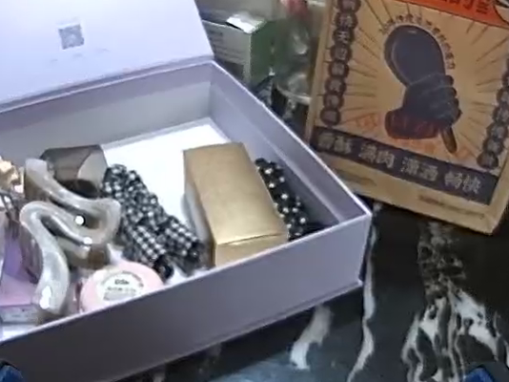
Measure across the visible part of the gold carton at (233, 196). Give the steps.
True size ~ 5.0 cm
Edges: (191, 213), (264, 185)
Size in pixels = sqrt((264 - 191)**2 + (213 - 185)**2) = 78 px
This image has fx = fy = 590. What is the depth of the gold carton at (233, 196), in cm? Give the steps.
Distance = focal length * true size / size in pixels = 590 * 5.0 / 78 = 37.8 cm
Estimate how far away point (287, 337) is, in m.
0.34
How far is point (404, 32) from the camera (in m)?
0.35
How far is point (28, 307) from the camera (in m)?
0.32
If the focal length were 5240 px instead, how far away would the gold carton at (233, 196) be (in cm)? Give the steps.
Distance = focal length * true size / size in pixels = 5240 * 5.0 / 78 = 335.9 cm
